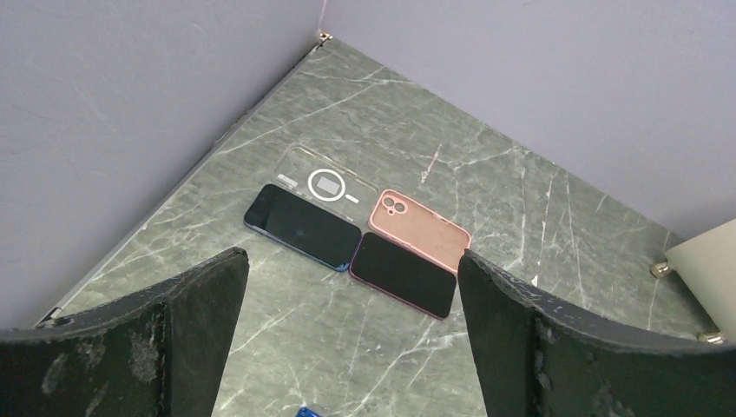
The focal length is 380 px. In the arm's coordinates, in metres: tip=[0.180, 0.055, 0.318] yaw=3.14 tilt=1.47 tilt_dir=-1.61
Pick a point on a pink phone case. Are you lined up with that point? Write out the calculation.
Pink phone case: pixel (404, 221)
Going straight down, the gripper lands at: (268, 379)
Offset right in the image ≈ 0.163 m
Offset up in the image ≈ 0.221 m
Image right, in the arm's axes = (cos(yaw), sin(yaw)) = (cos(3.14), sin(3.14)) = (-1.000, 0.002)
Image up, in the arm's axes = (-sin(yaw), cos(yaw)) = (-0.002, -1.000)
Move = offset right * image right + offset up * image up = 0.163 * (-1.000, 0.002) + 0.221 * (-0.002, -1.000) = (-0.163, -0.221) m
New position = tip + move = (0.180, 0.055) + (-0.163, -0.221) = (0.017, -0.166) m
Length of the move = sqrt((-0.163)^2 + (-0.221)^2) = 0.275 m
Lined up (within 0.02 m)? 0.275 >= 0.02, so no
